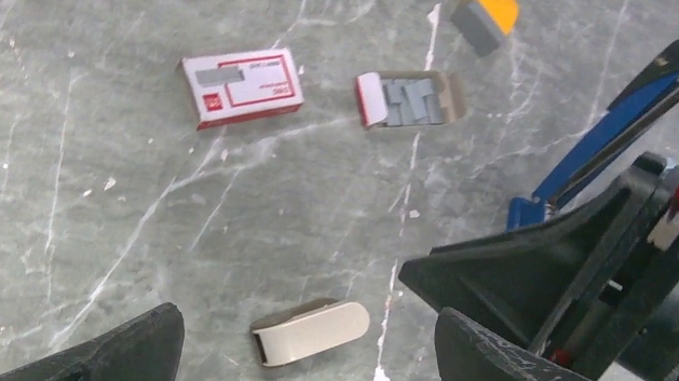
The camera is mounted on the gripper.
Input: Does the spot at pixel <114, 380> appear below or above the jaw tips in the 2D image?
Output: The spot at pixel <114, 380> appears below the jaw tips in the 2D image.
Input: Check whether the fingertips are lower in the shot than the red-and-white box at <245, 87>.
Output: Yes.
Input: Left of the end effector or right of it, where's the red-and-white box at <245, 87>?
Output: Left, I think.
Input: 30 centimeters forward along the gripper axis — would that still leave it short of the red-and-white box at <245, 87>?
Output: No.
